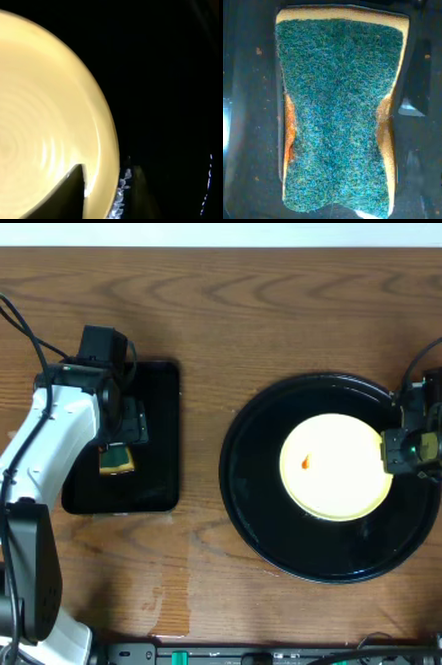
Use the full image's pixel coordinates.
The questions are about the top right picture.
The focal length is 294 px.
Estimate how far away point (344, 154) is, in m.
0.12
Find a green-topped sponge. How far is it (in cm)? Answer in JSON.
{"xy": [337, 114], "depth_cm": 12.1}
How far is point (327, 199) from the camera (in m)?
0.13
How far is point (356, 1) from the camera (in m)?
0.14
